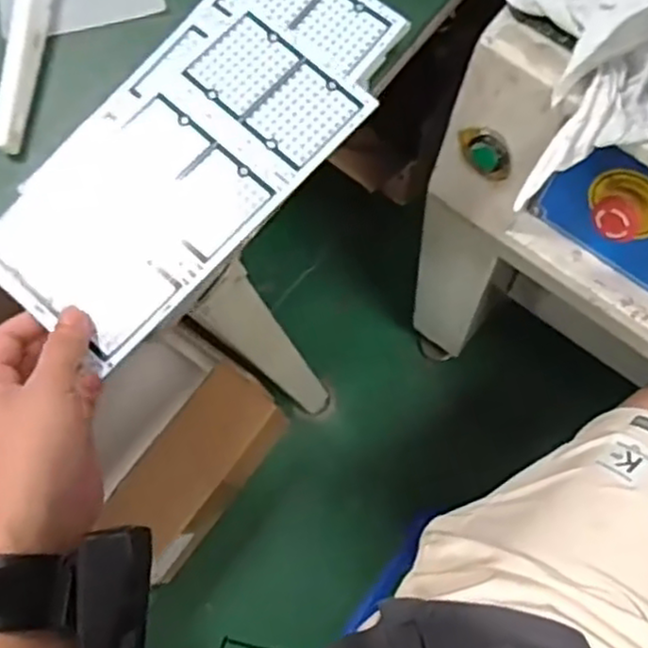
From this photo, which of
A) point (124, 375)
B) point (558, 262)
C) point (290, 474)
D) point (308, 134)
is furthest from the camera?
point (290, 474)

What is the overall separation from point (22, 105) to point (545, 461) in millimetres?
502

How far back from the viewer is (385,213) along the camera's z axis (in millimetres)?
1132

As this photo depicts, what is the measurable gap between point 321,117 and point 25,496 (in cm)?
27.9

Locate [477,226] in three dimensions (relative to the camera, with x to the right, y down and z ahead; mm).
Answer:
(139, -87, 630)

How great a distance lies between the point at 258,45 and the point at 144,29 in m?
0.111

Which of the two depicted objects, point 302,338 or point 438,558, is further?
point 302,338

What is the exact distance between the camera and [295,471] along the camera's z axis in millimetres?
1151

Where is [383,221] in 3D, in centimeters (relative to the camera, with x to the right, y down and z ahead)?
(9.8, -16.2, 113.5)

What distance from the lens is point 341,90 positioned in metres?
0.472

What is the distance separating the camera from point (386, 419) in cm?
114.9

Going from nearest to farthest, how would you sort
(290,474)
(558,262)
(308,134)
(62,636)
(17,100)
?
1. (62,636)
2. (308,134)
3. (17,100)
4. (558,262)
5. (290,474)

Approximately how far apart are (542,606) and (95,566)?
0.306 m

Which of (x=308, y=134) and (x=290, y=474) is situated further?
(x=290, y=474)

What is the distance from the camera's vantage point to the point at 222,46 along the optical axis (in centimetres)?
48.8

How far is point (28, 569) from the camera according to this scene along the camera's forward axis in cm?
37.8

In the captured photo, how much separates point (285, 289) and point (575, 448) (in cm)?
64.8

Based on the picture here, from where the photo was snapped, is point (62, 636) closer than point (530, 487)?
Yes

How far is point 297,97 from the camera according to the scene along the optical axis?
18.68 inches

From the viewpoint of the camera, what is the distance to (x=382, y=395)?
1.152m

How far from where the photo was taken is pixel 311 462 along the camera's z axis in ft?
3.785

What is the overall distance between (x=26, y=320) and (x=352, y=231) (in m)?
0.745

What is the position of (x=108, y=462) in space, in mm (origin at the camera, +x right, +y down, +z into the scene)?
(-303, 200, 1074)
